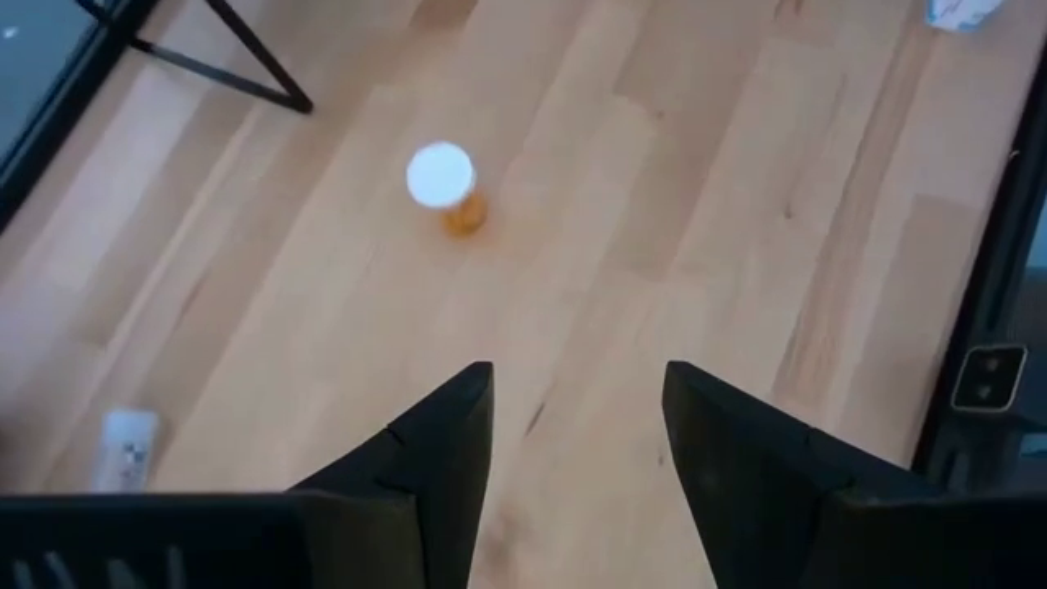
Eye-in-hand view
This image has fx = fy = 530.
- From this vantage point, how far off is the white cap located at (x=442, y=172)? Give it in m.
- About 0.349 m
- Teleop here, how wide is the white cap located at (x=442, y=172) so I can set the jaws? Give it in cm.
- About 4.4 cm
